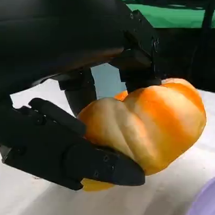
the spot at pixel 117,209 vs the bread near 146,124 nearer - The bread near 146,124
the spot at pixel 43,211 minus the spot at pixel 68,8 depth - 4.1 inches
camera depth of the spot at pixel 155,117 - 4.5 inches
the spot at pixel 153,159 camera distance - 4.5 inches
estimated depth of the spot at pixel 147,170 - 4.7 inches
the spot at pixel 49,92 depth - 14.8 inches
